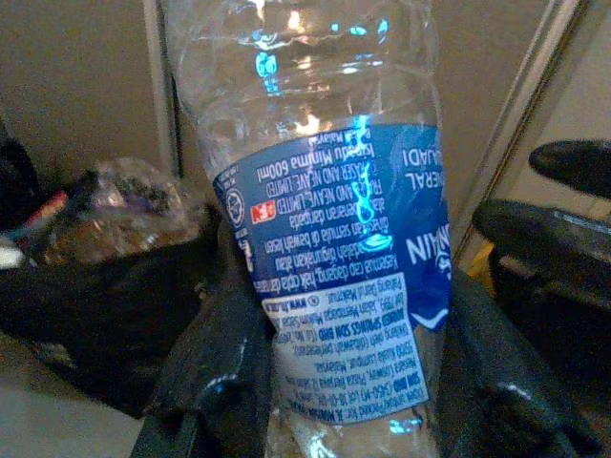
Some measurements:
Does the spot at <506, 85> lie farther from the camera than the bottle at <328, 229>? yes
